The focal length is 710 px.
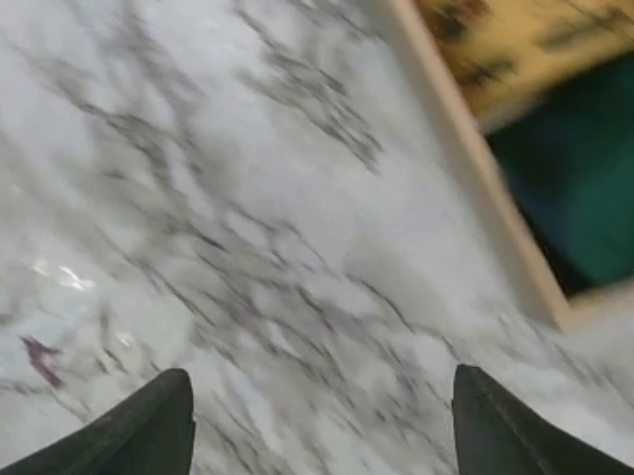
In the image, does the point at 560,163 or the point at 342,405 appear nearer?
the point at 560,163

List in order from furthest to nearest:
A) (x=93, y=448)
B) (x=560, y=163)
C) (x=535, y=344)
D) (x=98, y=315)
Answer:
(x=98, y=315) > (x=535, y=344) > (x=560, y=163) > (x=93, y=448)

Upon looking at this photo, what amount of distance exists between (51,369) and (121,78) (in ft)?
0.43

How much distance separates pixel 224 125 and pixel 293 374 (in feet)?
0.37

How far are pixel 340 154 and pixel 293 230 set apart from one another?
0.04 metres

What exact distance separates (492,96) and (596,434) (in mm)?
153

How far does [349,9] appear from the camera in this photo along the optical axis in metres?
0.31

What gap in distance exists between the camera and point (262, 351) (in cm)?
30.8

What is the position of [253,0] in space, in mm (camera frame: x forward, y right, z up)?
(316, -27, 102)

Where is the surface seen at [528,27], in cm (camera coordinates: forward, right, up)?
(23.1, 6.9, 6.8)

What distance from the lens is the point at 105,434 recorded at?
4.14 inches

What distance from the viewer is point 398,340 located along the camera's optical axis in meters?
0.30

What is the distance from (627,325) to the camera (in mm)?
293

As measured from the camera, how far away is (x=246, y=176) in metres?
0.31

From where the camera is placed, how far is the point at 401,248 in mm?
304

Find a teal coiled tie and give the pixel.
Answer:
(616, 170)

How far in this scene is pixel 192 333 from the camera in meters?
0.31

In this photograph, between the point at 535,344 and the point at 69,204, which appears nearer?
the point at 535,344
